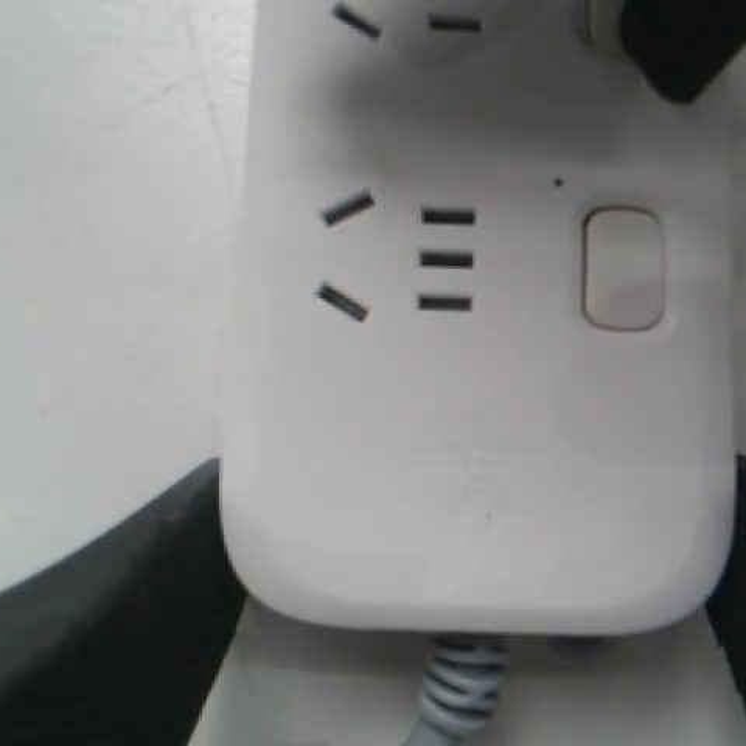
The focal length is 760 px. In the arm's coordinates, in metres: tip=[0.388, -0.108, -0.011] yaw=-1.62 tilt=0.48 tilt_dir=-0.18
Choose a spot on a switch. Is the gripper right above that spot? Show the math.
Switch: at (622, 237)
Where the gripper would land: (480, 542)
Gap right in the image ≈ 0.019 m
Gap up in the image ≈ 0.045 m
Image right, in the arm's axes = (cos(yaw), sin(yaw)) = (cos(-1.62), sin(-1.62)) = (-0.049, -0.999)
Image up, in the arm's axes = (-sin(yaw), cos(yaw)) = (0.999, -0.049)
Move = gap right · image right + gap up · image up = 0.019 · (-0.049, -0.999) + 0.045 · (0.999, -0.049) = (0.044, -0.021) m
Goal = tip + move = (0.388, -0.108) + (0.044, -0.021) = (0.432, -0.129) m
Length of the move = √(0.044² + (-0.021)²) = 0.049 m
Lined up (within 0.02 m)? 0.049 ≥ 0.02, so no
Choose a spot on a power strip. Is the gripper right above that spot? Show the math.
Power strip: at (477, 397)
Where the gripper would land: (480, 542)
Gap right in the image ≈ -0.002 m
Gap up in the image ≈ 0.022 m
Image right, in the arm's axes = (cos(yaw), sin(yaw)) = (cos(-1.62), sin(-1.62)) = (-0.049, -0.999)
Image up, in the arm's axes = (-sin(yaw), cos(yaw)) = (0.999, -0.049)
Move = gap right · image right + gap up · image up = -0.002 · (-0.049, -0.999) + 0.022 · (0.999, -0.049) = (0.022, 0.001) m
Goal = tip + move = (0.388, -0.108) + (0.022, 0.001) = (0.410, -0.107) m
Length of the move = √(0.022² + 0.001²) = 0.022 m
Lined up (within 0.02 m)? 0.022 ≥ 0.02, so no
